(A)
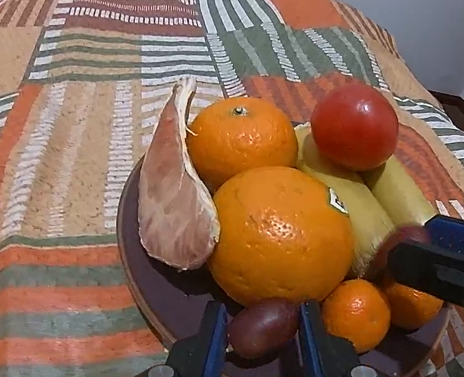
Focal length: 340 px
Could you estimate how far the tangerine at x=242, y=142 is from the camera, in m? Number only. 0.169
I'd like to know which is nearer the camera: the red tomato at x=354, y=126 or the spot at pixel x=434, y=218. spot at pixel x=434, y=218
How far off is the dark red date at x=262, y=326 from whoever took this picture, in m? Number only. 0.106
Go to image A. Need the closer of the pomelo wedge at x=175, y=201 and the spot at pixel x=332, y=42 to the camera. pomelo wedge at x=175, y=201
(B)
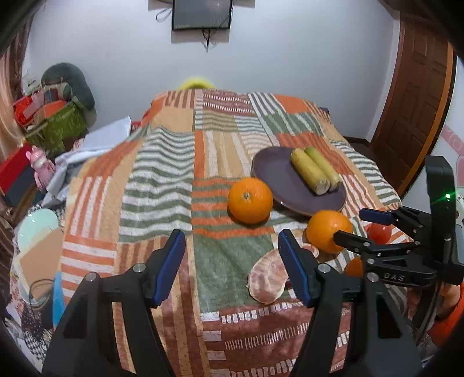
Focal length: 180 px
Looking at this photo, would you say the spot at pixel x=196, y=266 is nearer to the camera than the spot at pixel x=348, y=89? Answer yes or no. yes
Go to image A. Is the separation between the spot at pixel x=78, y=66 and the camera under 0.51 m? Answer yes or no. yes
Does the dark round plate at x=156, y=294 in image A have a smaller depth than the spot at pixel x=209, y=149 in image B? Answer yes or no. yes
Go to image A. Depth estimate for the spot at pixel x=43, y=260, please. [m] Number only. 0.148
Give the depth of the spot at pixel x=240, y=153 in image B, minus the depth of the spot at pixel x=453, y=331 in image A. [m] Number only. 0.226
